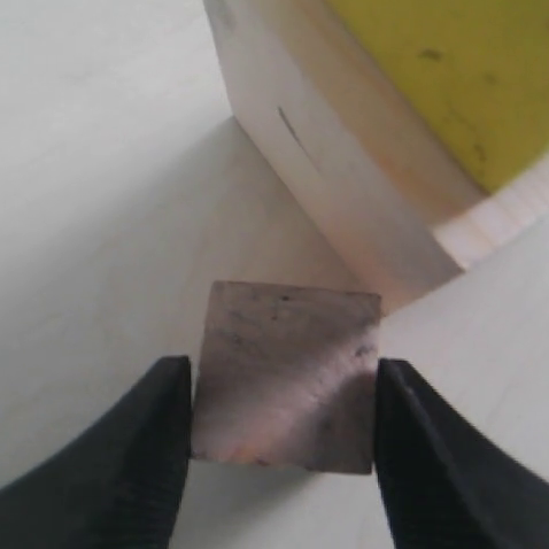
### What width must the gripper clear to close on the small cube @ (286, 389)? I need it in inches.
1.3 in

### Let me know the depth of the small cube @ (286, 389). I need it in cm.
12.2 cm

